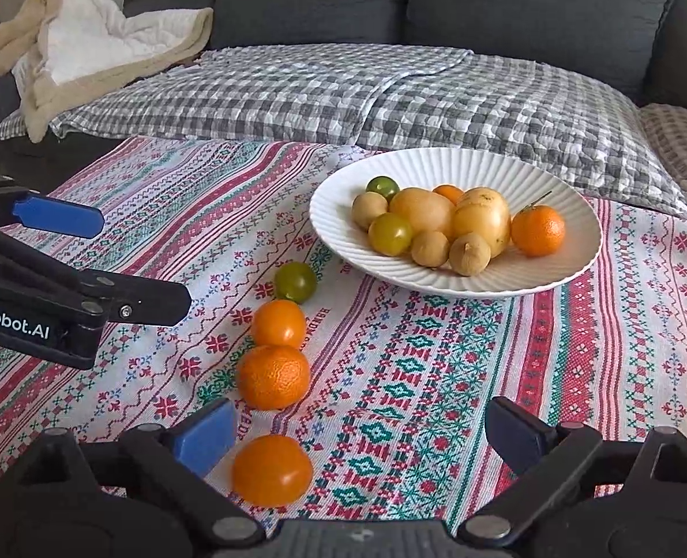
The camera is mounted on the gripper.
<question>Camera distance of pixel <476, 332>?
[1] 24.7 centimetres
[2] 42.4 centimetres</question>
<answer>[1]</answer>
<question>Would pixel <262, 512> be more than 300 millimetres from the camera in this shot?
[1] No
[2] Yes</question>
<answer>[1]</answer>
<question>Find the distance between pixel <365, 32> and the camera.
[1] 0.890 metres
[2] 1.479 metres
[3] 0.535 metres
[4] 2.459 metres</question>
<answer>[1]</answer>
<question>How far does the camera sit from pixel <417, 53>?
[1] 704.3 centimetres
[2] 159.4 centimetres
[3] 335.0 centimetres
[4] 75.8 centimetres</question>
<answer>[4]</answer>
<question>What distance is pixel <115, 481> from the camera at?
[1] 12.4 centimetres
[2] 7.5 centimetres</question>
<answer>[2]</answer>
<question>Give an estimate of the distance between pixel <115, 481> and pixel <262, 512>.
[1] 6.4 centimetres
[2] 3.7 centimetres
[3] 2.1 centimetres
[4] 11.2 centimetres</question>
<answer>[4]</answer>
